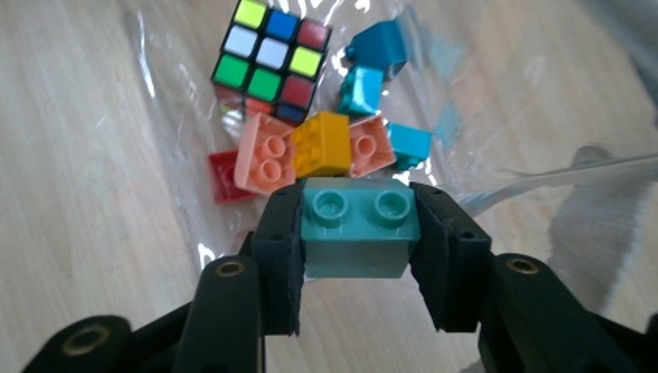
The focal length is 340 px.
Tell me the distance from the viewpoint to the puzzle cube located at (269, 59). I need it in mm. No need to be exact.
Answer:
about 187 mm
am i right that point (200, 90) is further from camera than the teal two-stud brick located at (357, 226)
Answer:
yes
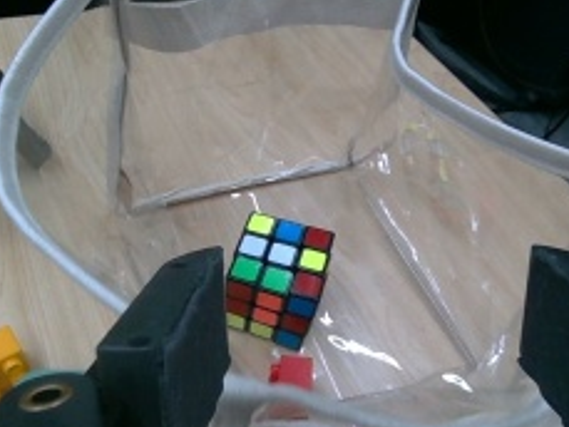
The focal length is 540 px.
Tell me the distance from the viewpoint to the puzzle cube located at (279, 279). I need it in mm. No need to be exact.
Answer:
about 313 mm
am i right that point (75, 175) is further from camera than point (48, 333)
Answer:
yes
